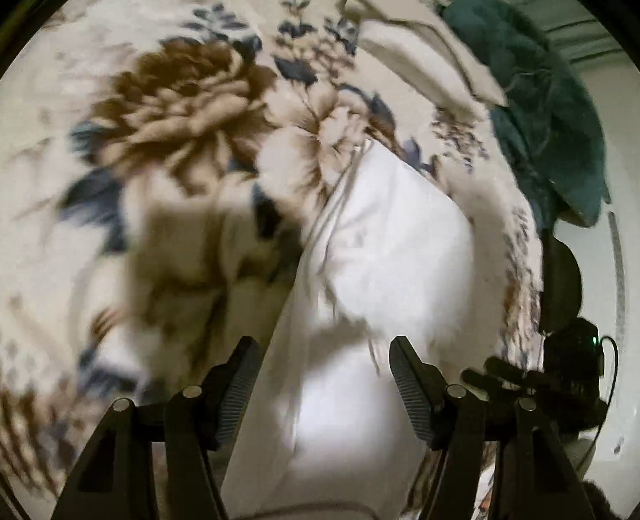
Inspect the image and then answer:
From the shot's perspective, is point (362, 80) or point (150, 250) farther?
point (362, 80)

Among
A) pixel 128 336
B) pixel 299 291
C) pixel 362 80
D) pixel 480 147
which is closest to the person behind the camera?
pixel 128 336

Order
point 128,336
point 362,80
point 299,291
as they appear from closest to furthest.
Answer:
point 128,336 → point 299,291 → point 362,80

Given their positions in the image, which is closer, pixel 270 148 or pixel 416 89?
pixel 270 148

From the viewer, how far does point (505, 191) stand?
447 mm

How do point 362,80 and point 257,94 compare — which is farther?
point 362,80

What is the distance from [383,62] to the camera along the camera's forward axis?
286 millimetres

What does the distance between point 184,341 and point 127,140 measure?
142 millimetres

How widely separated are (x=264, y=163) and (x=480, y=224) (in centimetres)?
35.1

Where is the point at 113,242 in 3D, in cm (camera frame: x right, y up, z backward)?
(-12.6, 1.2, -12.1)

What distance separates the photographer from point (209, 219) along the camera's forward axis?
15.8cm

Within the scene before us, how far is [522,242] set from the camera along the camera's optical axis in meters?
0.475

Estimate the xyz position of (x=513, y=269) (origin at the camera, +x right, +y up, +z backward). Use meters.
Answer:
(0.401, -0.015, -0.430)

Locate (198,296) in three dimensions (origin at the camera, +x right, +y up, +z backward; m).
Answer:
(-0.076, -0.022, -0.148)

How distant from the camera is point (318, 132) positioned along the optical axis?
21.3 cm

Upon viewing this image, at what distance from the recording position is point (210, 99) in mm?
162

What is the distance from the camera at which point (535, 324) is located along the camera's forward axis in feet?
1.704

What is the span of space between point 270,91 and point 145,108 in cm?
10.7

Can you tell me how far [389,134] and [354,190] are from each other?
121 mm

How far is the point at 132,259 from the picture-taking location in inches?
5.03

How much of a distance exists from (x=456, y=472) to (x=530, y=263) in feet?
2.235

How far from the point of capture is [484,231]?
0.366m

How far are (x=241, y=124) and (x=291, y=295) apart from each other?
13.7 centimetres
